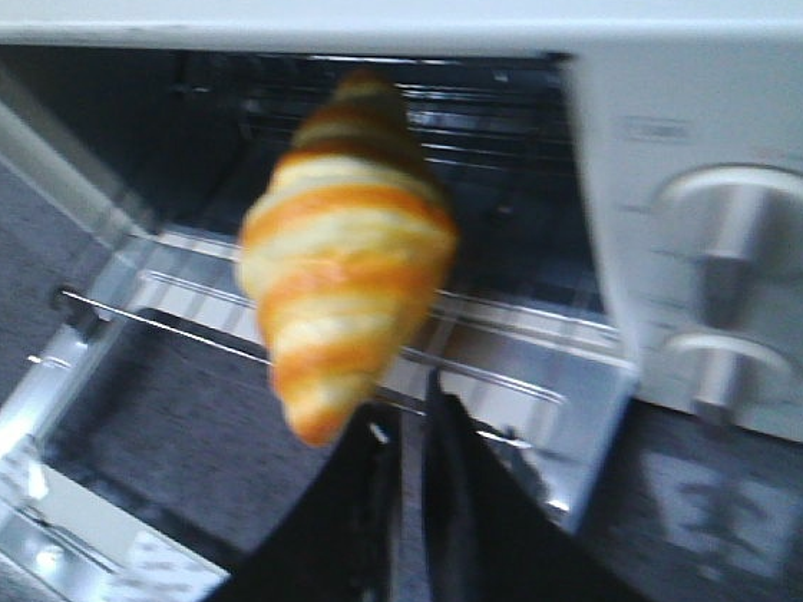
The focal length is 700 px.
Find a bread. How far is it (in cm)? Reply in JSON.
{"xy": [349, 237], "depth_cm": 23.2}
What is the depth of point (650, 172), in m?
0.150
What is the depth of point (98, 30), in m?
0.195
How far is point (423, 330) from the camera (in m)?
0.299
